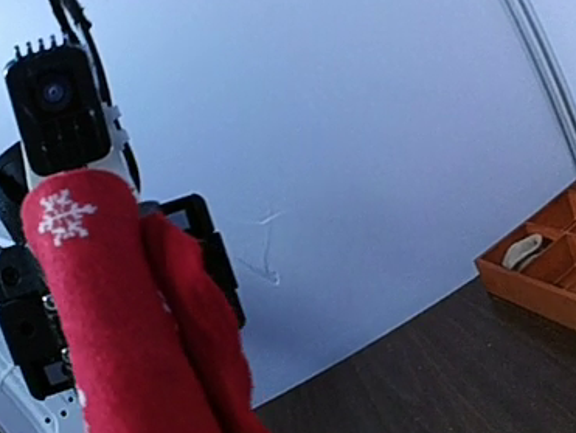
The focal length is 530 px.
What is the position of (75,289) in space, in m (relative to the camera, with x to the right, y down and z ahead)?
(-0.050, 0.017, 0.116)

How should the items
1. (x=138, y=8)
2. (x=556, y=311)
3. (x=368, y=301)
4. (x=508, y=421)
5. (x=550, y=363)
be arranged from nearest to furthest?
(x=508, y=421) → (x=550, y=363) → (x=556, y=311) → (x=138, y=8) → (x=368, y=301)

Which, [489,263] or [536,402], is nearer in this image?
[536,402]

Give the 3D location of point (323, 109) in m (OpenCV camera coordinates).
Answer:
(0.047, -0.141, 0.686)

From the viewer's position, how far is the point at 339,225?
71.5 centimetres

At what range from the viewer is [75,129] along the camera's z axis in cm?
20.0

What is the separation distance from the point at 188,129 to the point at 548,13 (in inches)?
21.21

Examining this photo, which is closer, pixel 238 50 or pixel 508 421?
pixel 508 421

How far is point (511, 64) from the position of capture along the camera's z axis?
28.44 inches

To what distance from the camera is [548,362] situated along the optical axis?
0.48 m

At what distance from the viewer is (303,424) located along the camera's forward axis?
606 mm

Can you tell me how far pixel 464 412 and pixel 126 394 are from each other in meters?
0.46

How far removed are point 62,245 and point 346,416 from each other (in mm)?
525

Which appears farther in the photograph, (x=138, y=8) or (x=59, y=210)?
(x=138, y=8)

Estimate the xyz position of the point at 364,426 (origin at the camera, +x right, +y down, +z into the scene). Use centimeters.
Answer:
(8.5, 23.1, 54.8)

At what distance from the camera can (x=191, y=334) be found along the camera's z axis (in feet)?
0.40

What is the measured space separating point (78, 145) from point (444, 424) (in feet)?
1.44

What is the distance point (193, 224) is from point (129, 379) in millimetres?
85

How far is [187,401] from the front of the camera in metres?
0.11

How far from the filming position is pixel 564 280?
572 mm

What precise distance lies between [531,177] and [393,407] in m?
0.42

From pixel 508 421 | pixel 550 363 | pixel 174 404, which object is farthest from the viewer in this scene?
pixel 550 363

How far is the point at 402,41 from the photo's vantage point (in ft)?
2.26
